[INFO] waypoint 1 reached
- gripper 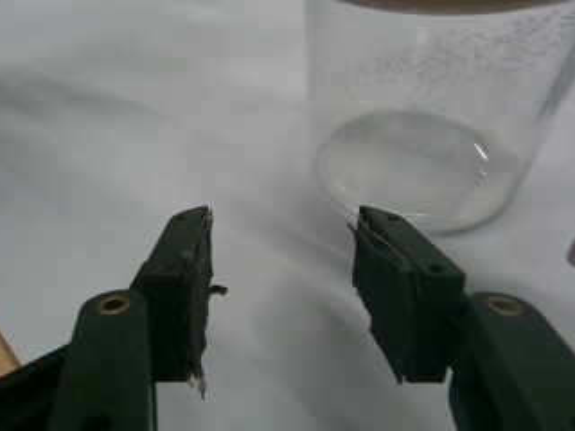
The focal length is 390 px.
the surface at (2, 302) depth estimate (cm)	14
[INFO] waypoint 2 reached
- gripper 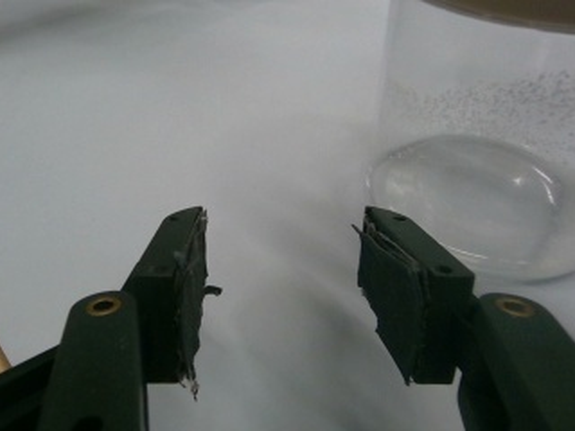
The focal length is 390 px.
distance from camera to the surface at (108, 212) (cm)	16
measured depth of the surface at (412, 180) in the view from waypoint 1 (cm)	16
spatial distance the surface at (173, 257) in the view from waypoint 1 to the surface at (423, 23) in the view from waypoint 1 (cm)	8
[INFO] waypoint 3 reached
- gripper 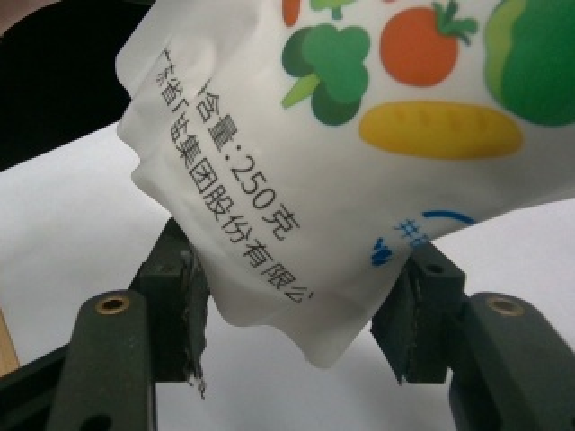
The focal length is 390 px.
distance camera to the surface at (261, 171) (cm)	7
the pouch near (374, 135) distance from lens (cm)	7
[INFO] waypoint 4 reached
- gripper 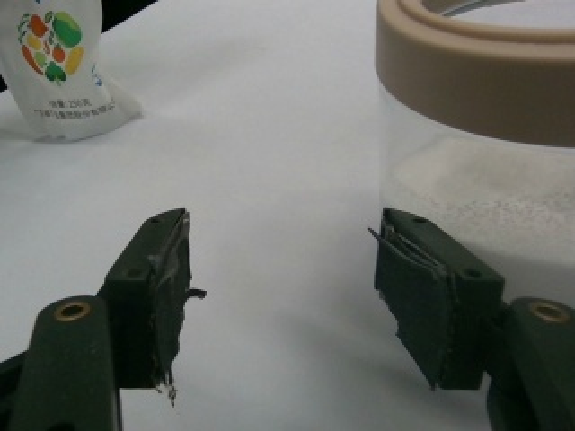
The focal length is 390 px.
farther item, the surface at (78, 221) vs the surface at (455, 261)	surface at (78, 221)
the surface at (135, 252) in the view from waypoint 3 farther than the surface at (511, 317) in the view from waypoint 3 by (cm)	16
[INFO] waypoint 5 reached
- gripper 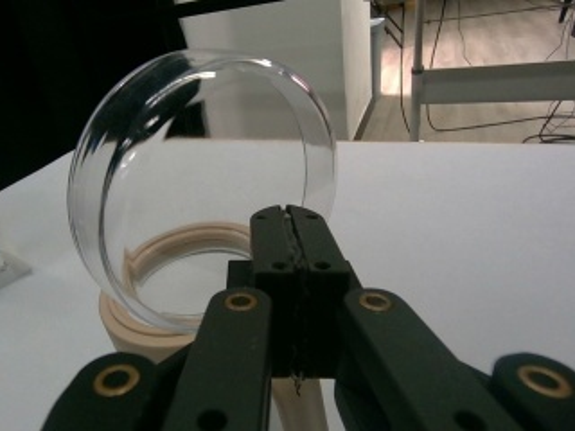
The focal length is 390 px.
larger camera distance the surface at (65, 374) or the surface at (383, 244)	surface at (383, 244)
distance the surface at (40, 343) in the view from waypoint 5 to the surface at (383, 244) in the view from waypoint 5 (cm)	27
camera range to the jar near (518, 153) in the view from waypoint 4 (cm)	8
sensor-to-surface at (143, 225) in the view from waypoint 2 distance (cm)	15
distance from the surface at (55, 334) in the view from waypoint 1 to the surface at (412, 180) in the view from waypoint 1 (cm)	15
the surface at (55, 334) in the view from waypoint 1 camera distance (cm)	13
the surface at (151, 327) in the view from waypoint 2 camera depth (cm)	7
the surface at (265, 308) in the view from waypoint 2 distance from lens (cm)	13
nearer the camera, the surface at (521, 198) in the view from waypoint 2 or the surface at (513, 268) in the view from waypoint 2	surface at (513, 268) in the view from waypoint 2
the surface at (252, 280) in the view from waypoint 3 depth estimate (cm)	8
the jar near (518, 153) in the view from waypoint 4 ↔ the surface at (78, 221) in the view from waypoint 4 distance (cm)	21
